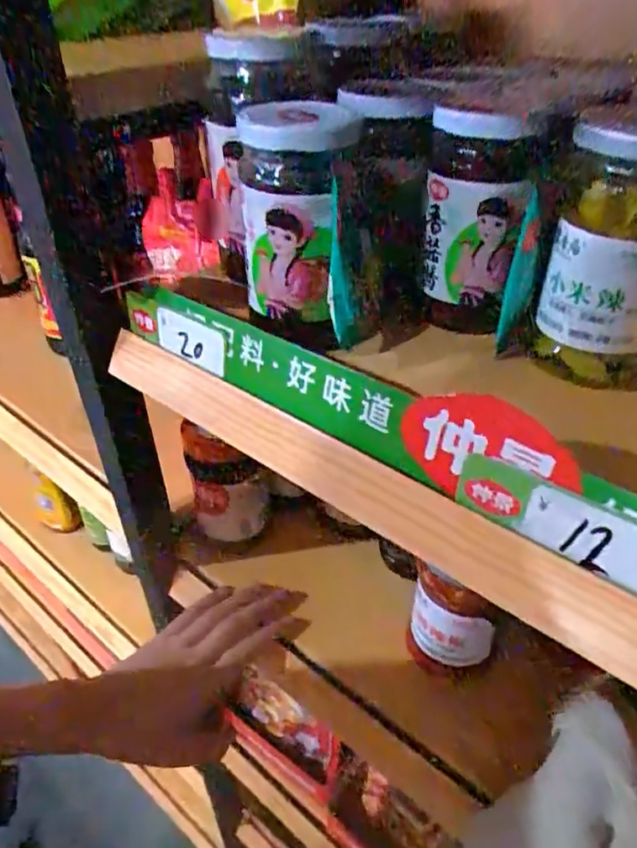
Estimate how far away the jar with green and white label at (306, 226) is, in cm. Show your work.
Edge pixels: (304, 101), (304, 347)
True span: about 12.4 cm
Span in the image = 347 - 101 = 246 px
Focal length: about 610 px
Distance = focal length * true span / span in the image = 610 * 12.4 / 246 = 30.7 cm
